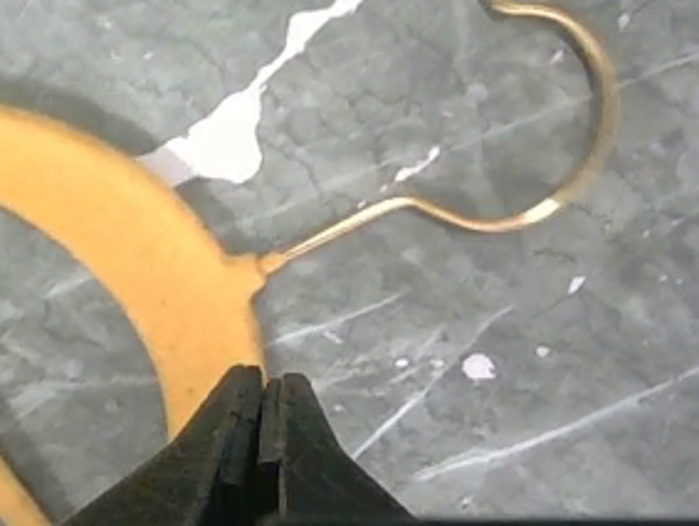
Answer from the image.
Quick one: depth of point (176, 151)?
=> Maybe 19 centimeters.
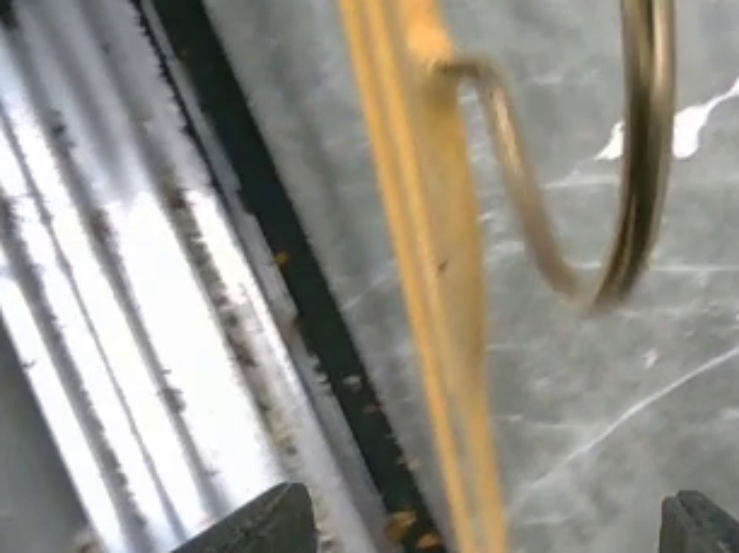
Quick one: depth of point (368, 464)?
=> Maybe 34 centimeters.
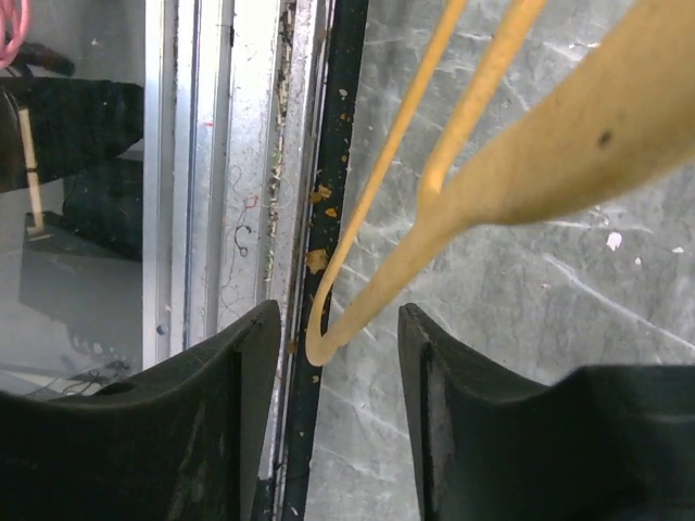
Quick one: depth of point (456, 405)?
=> Maybe 6 centimeters.
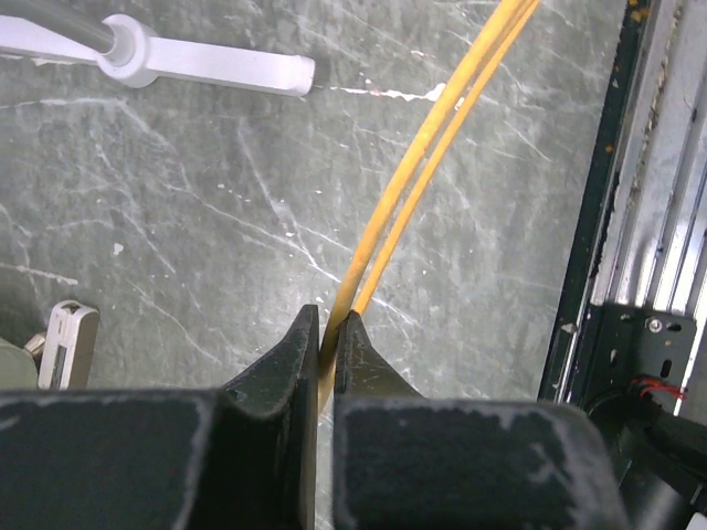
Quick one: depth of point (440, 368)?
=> Maybe 40 centimeters.
